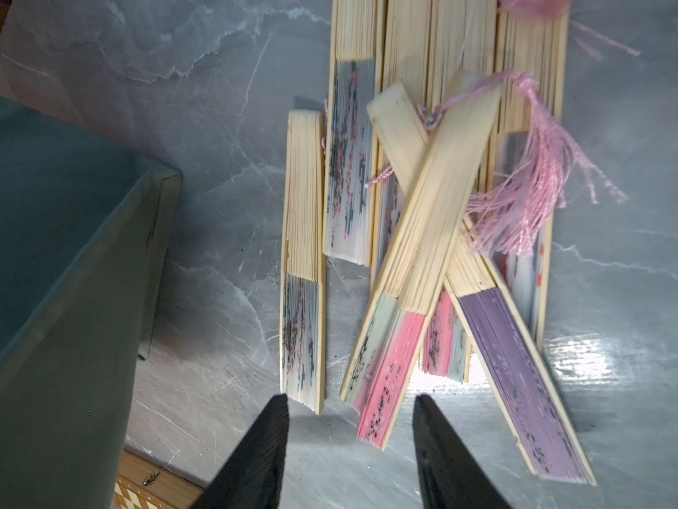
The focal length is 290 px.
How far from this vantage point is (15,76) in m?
0.326

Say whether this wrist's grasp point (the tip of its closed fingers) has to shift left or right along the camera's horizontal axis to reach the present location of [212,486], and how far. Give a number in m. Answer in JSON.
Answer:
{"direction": "left", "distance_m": 0.032}

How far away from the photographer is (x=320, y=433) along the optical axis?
0.255 m

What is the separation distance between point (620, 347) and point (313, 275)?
17.2 centimetres

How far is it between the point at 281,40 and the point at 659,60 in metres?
0.180

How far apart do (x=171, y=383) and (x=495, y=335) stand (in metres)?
0.371

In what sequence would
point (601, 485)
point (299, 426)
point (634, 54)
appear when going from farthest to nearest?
point (299, 426)
point (601, 485)
point (634, 54)

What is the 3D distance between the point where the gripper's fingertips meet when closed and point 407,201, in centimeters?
8.9

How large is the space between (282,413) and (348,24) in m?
0.166

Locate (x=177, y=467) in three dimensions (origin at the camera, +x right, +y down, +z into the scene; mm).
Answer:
(-227, 280, 416)

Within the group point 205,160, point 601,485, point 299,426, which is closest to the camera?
point 601,485

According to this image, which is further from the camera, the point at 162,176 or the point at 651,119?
the point at 162,176

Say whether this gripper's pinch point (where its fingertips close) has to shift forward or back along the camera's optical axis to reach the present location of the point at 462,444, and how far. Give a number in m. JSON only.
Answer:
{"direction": "back", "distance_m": 0.025}

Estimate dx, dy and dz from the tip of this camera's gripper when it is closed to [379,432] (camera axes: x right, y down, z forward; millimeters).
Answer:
(20, 53, 82)

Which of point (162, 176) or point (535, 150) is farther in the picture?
point (162, 176)

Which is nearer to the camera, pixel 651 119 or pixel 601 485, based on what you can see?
pixel 651 119

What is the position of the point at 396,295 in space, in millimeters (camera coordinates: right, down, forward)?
(32, 20, 155)

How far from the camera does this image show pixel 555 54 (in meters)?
0.110

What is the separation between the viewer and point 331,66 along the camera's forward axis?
0.154m

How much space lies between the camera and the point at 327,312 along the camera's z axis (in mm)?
210

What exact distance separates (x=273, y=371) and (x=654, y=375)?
9.99 inches

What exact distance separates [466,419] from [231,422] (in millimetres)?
251

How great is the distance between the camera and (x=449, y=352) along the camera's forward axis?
0.541 ft

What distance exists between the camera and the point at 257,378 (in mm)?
276

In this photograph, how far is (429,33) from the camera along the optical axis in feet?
0.415

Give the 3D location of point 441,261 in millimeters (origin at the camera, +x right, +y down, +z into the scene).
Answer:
(50, 3, 137)

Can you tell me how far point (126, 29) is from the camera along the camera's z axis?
0.754ft
